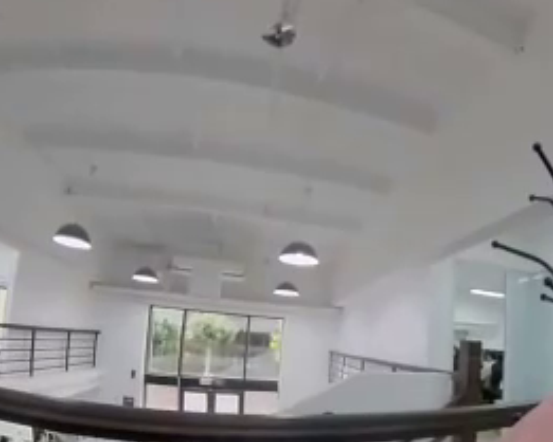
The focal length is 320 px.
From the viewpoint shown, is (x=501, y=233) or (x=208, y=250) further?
(x=208, y=250)

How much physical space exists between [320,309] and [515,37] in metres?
6.116

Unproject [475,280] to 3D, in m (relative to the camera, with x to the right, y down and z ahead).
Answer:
(2.606, 0.712, 3.651)

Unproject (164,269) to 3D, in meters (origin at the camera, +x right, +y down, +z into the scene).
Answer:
(-2.447, 0.967, 7.293)

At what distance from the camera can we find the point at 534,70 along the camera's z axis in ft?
6.103

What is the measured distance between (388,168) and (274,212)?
2.160 metres

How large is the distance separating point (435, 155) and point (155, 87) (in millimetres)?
3233

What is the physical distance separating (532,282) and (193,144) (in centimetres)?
509.4

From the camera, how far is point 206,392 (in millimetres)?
6727

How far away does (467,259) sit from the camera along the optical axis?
352.4 cm

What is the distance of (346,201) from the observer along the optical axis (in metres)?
5.166

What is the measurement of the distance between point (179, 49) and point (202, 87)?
1.731ft

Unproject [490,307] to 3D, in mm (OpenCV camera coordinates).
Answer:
(2844, 1101, 3550)

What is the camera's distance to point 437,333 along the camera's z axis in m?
3.129

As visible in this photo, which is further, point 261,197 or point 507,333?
point 261,197

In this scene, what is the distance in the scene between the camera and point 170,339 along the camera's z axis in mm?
7089

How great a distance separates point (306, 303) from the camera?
7.013 metres

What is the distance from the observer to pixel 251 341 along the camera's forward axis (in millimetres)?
6966

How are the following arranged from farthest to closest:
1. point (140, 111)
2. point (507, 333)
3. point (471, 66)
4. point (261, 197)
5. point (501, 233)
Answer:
point (261, 197) → point (140, 111) → point (507, 333) → point (471, 66) → point (501, 233)

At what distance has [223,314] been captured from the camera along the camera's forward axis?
23.522 feet

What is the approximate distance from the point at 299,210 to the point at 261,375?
376.2cm

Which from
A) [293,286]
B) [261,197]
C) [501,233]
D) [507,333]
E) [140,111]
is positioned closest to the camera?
[501,233]

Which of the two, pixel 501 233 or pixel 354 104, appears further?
pixel 354 104
